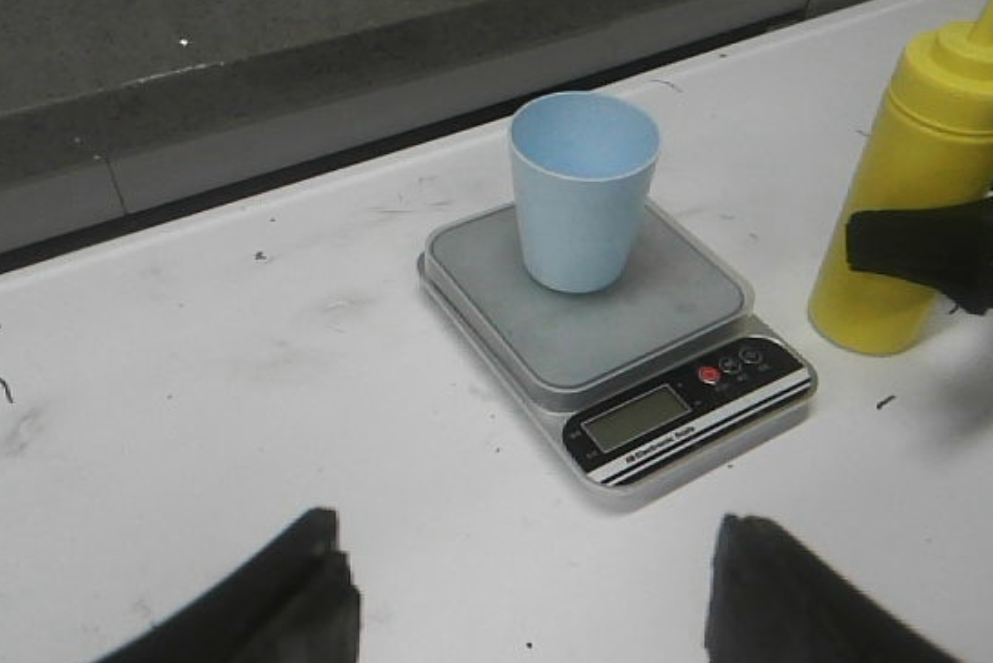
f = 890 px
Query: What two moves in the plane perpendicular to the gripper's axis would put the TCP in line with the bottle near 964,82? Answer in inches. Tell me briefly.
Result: Shift 7.5 inches to the right and 2.1 inches up.
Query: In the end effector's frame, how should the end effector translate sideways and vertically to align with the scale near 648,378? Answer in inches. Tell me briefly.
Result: It's 2.3 inches to the right and 3.6 inches down.
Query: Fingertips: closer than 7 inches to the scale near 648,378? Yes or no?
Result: no
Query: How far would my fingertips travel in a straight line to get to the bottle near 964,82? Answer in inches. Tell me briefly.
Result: That's about 14.7 inches.
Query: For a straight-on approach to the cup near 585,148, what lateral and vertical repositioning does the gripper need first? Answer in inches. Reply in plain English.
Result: 1.1 inches to the right and 0.7 inches up, then it's aligned.
